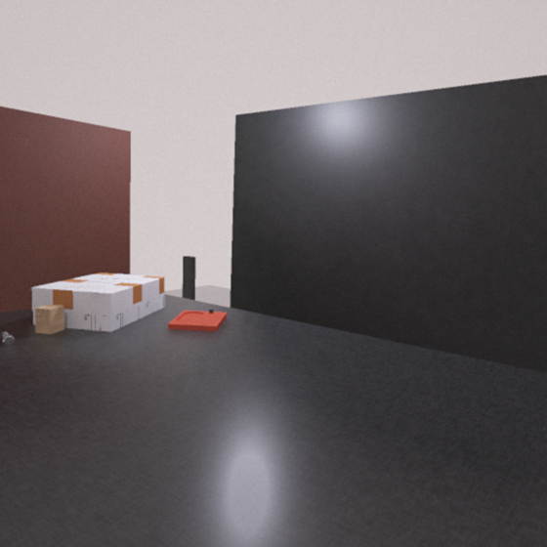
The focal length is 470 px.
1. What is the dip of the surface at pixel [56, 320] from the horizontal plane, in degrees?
90°
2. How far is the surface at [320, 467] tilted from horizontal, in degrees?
0°
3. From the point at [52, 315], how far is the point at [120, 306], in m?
0.13m
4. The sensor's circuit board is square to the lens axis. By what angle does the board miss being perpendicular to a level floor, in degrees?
7°
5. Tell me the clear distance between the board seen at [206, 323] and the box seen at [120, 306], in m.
0.08m
